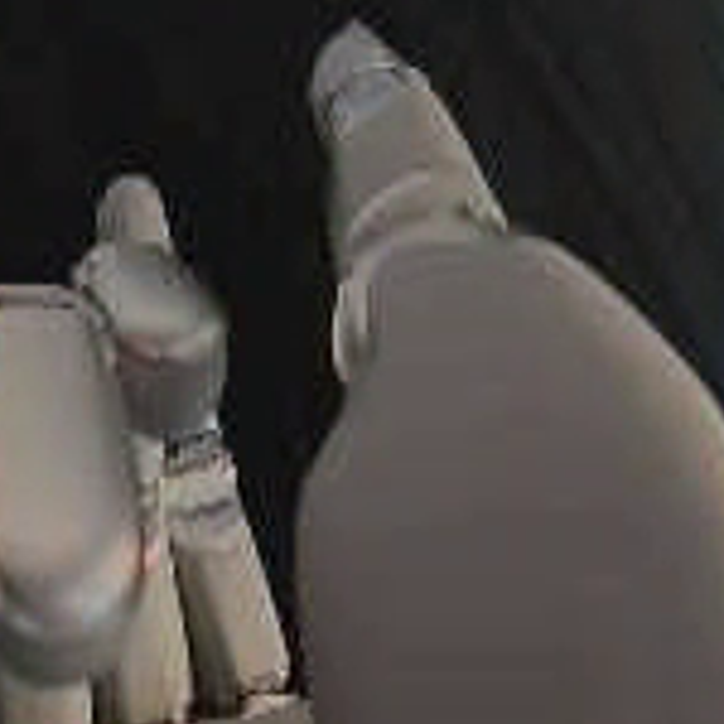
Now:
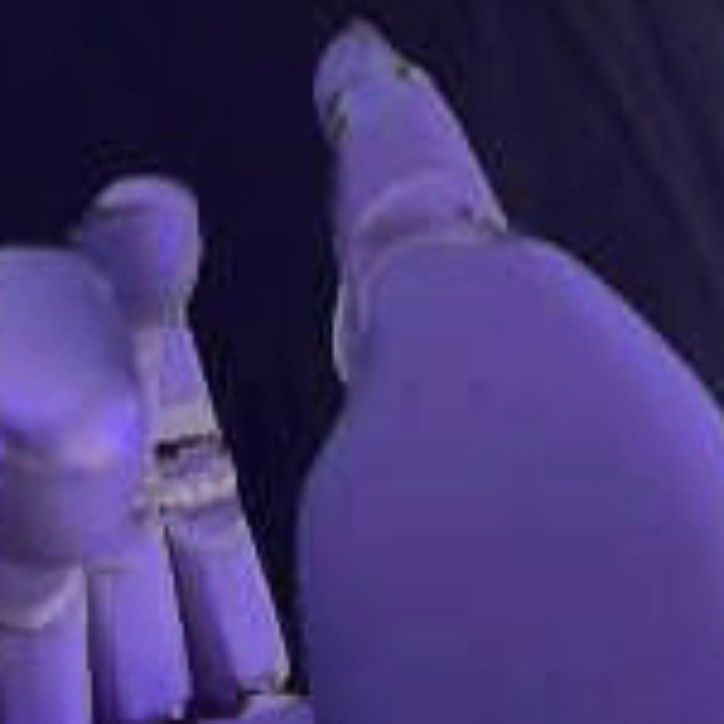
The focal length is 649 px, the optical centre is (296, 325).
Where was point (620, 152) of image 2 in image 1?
[619, 247]
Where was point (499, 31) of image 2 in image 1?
[496, 134]
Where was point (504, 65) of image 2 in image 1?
[501, 167]
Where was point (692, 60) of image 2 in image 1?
[691, 151]
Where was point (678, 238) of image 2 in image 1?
[680, 330]
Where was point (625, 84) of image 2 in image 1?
[623, 179]
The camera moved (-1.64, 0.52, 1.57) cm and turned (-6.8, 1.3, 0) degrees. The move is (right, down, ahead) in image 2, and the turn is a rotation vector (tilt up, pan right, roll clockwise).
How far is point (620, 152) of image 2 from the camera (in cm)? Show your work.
Match in image 1: (619, 247)
Lens distortion: too large to triangulate
Estimated depth ~ 92.8 cm
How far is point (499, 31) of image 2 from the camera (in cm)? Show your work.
Match in image 1: (496, 134)
Lens distortion: too large to triangulate
Estimated depth ~ 81.0 cm
